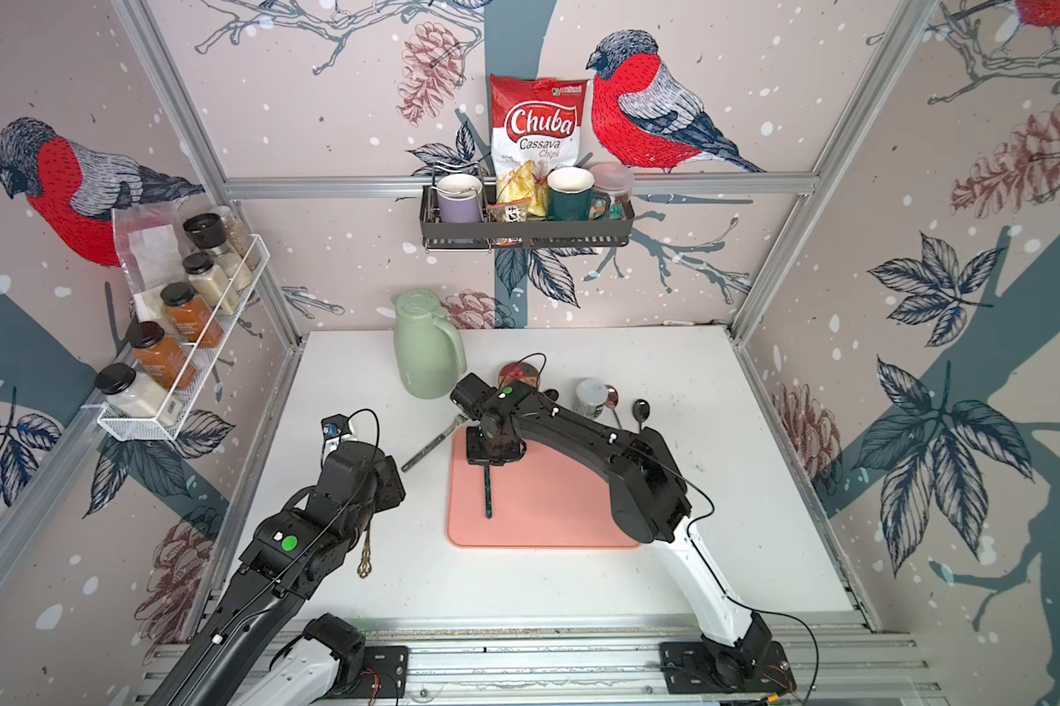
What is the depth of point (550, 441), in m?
0.678
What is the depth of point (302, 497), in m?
0.537
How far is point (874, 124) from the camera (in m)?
0.842
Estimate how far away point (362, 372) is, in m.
1.164
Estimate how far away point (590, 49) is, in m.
0.807
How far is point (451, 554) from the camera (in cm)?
87.2
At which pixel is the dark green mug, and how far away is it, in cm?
(572, 193), 80.9 cm
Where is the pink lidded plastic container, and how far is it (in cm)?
(617, 180), 86.1 cm
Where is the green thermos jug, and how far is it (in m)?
(428, 344), 0.967 m
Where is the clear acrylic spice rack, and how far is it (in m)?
(157, 414), 0.632 m
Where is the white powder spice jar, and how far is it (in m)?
(126, 391), 0.605 m
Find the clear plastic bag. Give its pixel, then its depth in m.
(153, 244), 0.715 m
